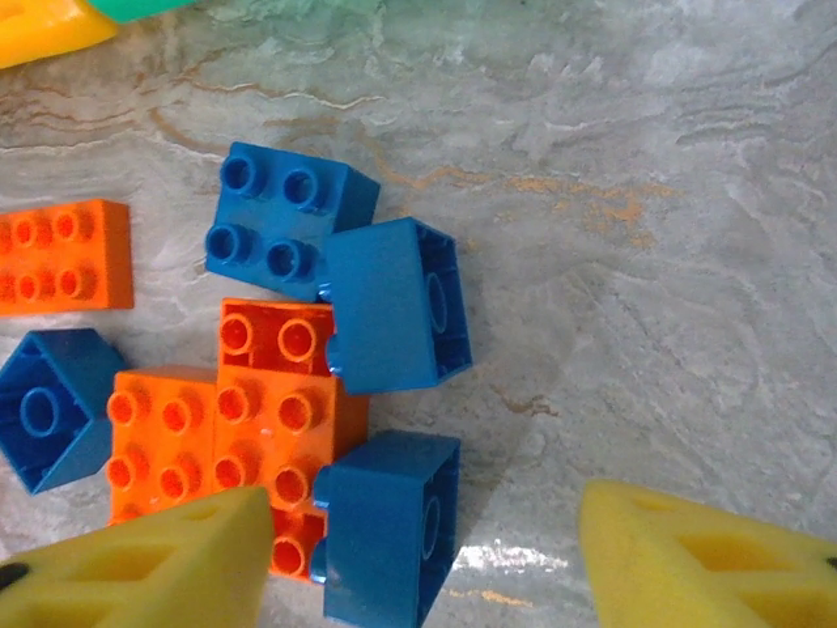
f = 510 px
Q1. Am I to the right of the blue square lego at <283, 202>, meaning I should slide left? Answer yes or no.
A1. Yes.

Q2. Which is closer, the blue brick at <382, 563> or the orange square lego at <66, 254>, to the gripper fingertips?
A2. closer: the blue brick

Q3. In the approach direction, what's the distance between the fingertips and the blue square lego at <283, 202>? Roughly is fine.
A3. Looks like 5 centimeters.

